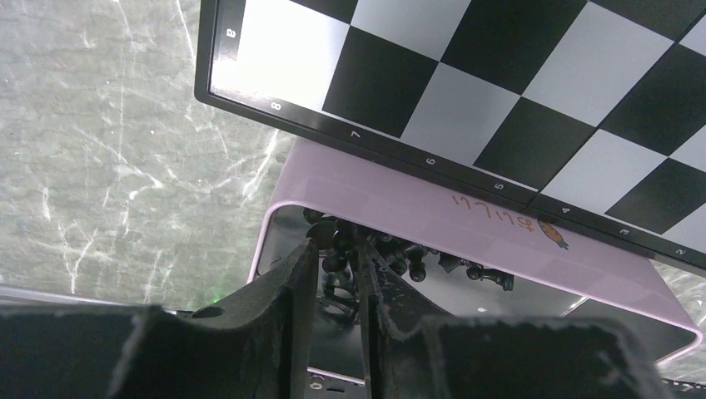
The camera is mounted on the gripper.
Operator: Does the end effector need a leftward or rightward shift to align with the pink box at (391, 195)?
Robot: right
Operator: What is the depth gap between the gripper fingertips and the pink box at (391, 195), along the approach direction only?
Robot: roughly 0.7 centimetres
